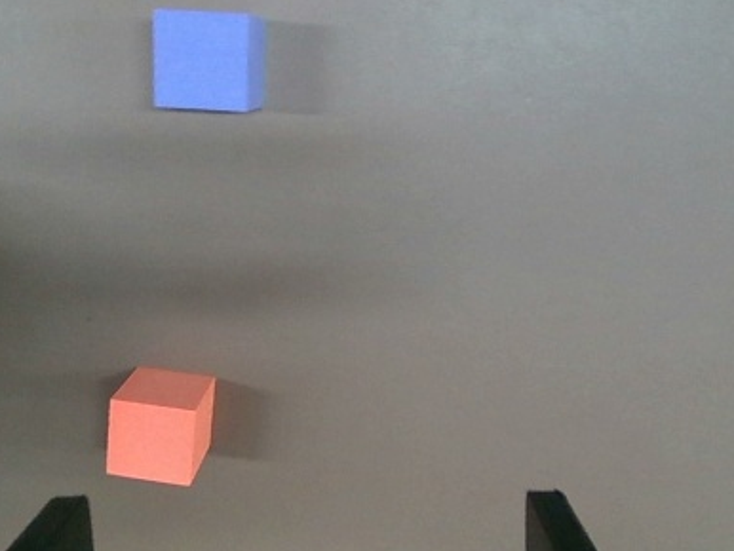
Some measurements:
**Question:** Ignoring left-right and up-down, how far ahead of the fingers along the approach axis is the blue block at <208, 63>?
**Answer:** 0.307 meters

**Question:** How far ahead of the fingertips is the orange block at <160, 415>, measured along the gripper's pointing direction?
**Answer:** 0.343 meters

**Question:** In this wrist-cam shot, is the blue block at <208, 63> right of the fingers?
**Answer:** nope

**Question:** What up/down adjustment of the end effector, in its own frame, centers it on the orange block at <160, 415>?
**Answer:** down: 0.104 meters

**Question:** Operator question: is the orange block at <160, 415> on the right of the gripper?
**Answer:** nope

